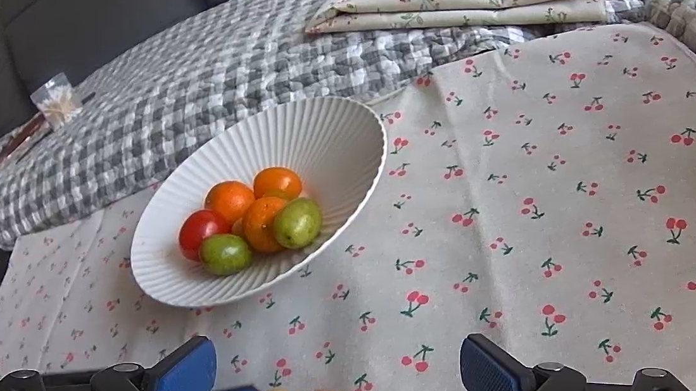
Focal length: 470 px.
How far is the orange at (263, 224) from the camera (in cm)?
30.2
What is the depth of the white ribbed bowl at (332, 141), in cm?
33.8
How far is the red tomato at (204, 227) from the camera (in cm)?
33.9
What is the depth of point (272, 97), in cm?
45.0
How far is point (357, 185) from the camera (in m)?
0.31
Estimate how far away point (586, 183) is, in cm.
26.2
